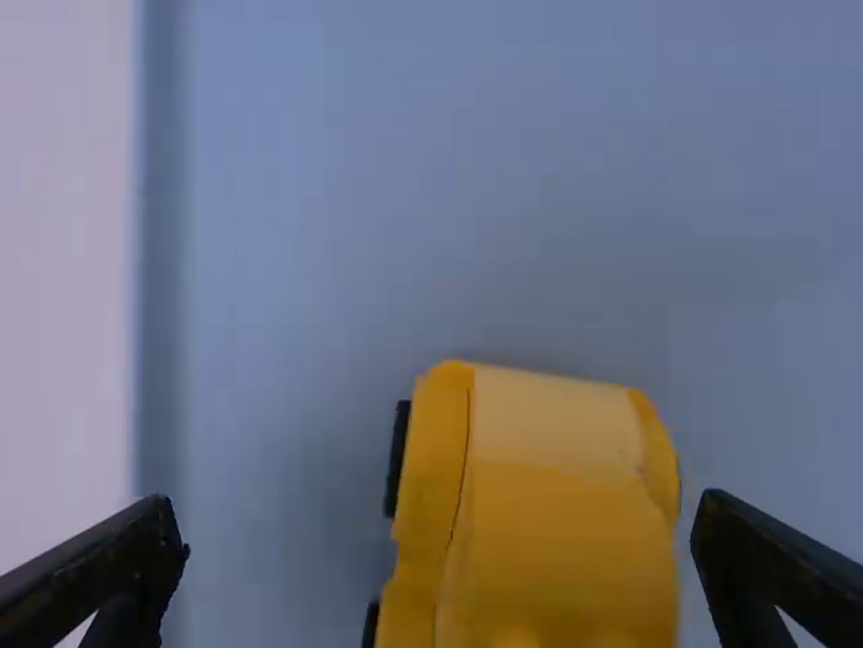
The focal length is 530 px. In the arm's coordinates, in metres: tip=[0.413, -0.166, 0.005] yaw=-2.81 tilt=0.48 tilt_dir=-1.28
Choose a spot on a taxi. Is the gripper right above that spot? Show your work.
Taxi: at (560, 527)
Where the gripper would land: (436, 524)
Offset right in the image ≈ 0.019 m
Offset up in the image ≈ 0.004 m
Image right, in the arm's axes = (cos(yaw), sin(yaw)) = (cos(-2.81), sin(-2.81)) = (-0.946, -0.326)
Image up, in the arm's axes = (-sin(yaw), cos(yaw)) = (0.326, -0.946)
Move = offset right × image right + offset up × image up = 0.019 × (-0.946, -0.326) + 0.004 × (0.326, -0.946) = (-0.017, -0.010) m
Goal = tip + move = (0.413, -0.166) + (-0.017, -0.010) = (0.396, -0.176) m
Distance to move = √((-0.017)² + (-0.010)²) = 0.01972 m
Lined up (within 0.02 m)? 0.01972 < 0.02, so yes
